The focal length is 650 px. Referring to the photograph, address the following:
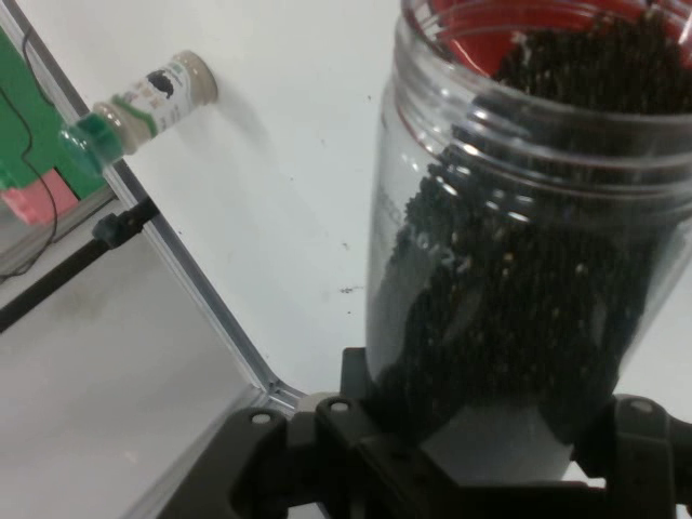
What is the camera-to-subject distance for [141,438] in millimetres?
1242

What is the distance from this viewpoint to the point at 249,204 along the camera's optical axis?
55.0 cm

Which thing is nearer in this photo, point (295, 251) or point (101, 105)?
point (101, 105)

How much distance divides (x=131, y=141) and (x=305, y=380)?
417mm

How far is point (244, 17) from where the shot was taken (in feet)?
1.265

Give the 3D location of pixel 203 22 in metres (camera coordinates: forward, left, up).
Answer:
(0.417, 0.090, 0.150)

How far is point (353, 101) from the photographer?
1.208 ft

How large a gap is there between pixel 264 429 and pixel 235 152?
1.319 ft

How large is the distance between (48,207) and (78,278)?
32.50 inches

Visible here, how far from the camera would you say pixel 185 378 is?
1.347m

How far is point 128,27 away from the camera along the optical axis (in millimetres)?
488

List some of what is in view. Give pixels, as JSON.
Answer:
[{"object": "bowl", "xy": [487, 27]}, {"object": "jar", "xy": [518, 237]}]

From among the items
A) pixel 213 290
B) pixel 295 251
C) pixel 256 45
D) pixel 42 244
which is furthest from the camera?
pixel 42 244

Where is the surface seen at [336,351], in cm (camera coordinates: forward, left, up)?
(64.0, 0.9, -9.1)

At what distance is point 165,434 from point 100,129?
92.7cm

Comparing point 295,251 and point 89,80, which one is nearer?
point 295,251

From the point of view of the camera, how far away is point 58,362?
153.8cm

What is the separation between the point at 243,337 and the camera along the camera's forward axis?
1.030 meters
